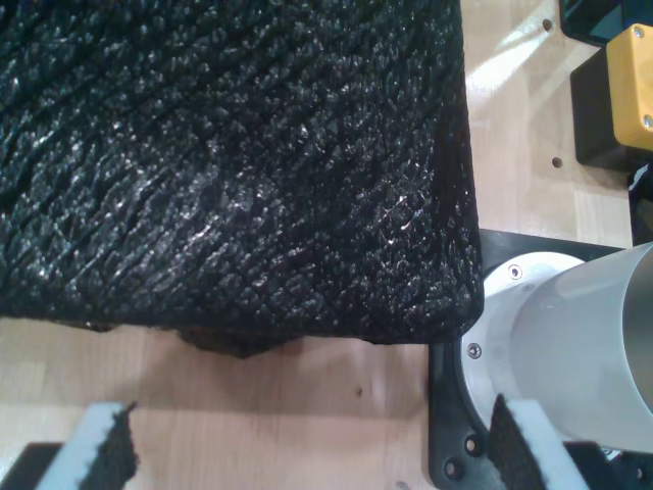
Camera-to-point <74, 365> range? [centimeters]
29.2cm
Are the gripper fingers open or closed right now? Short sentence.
The gripper fingers are open.
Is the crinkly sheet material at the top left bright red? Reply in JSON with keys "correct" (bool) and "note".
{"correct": false, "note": "The crinkly material at the top left is black, not red."}
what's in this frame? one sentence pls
A wrist-camera view of a wooden work surface with a large shiny black wrinkled item at the top left, a grey cylindrical robot base on a dark plate at the right, a yellow and black box at the upper right, and gripper fingertips along the bottom edge.
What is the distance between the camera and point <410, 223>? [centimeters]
24.8cm
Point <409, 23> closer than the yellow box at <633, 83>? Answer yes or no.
Yes
